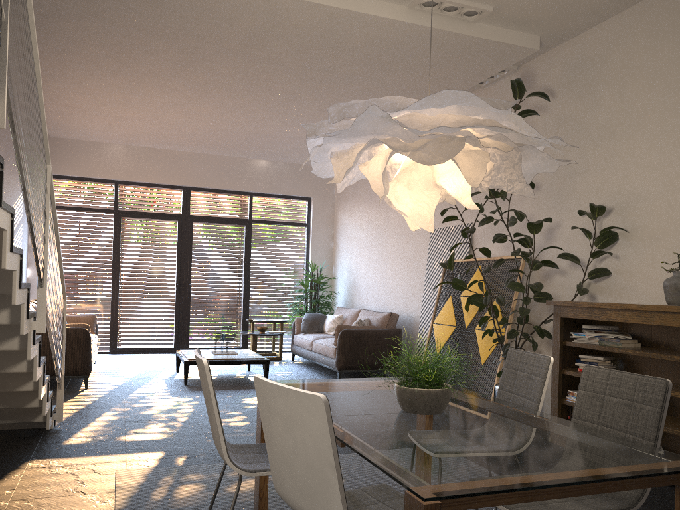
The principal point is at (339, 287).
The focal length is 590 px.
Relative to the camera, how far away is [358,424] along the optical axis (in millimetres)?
2158

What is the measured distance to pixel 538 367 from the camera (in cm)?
290

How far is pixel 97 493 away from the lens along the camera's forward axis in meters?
3.36

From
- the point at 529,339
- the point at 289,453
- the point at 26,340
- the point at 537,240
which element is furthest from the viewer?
the point at 537,240

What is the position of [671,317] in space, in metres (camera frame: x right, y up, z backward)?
(2.15, -0.20, -3.81)

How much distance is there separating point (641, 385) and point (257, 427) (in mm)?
1822

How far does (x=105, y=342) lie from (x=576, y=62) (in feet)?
26.8

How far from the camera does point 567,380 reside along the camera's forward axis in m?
4.86

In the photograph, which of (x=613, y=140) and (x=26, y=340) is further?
(x=613, y=140)

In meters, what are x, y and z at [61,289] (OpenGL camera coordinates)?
(-2.14, -0.01, -4.51)

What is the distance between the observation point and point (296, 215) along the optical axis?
11044mm

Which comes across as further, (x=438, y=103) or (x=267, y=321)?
(x=267, y=321)

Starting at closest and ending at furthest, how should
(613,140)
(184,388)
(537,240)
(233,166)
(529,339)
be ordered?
(613,140), (529,339), (537,240), (184,388), (233,166)

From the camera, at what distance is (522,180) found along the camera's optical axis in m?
2.36

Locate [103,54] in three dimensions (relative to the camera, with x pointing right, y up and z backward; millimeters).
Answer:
(-2303, 2269, -5720)

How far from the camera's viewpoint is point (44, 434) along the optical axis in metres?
4.59

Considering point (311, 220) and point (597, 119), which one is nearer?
point (597, 119)

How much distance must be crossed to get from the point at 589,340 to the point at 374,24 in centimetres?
310

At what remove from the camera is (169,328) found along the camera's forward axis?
1025cm

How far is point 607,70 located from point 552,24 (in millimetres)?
624

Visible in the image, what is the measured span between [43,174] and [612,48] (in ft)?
14.6

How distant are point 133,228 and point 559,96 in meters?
7.24

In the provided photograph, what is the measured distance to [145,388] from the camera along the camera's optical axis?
22.0ft
